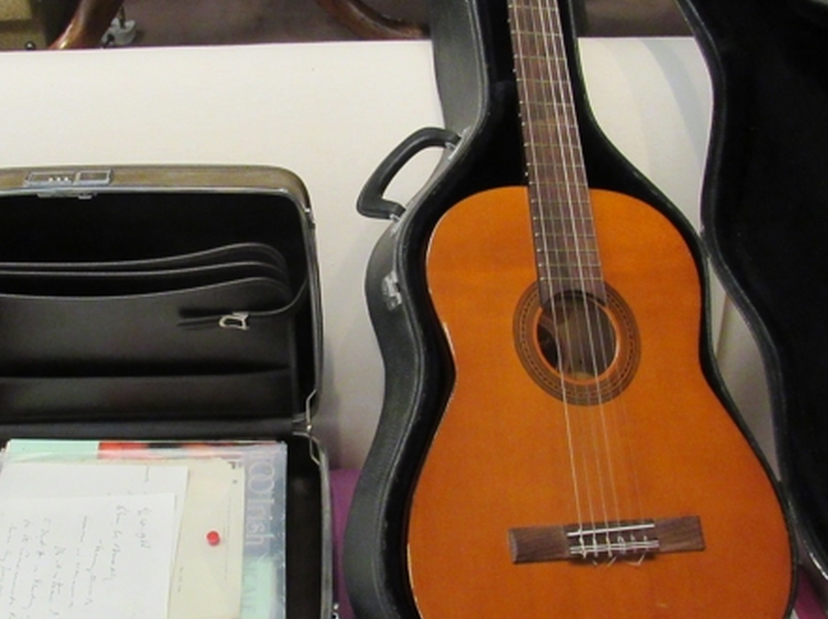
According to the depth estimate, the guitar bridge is 102.8 centimetres from the camera.
